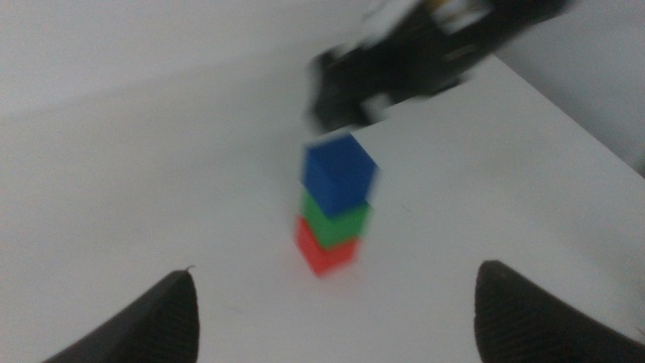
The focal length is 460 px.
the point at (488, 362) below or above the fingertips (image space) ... below
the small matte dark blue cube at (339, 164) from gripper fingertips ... 29.1 cm
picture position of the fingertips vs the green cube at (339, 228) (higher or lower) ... lower
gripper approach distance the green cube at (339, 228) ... 29.4 cm
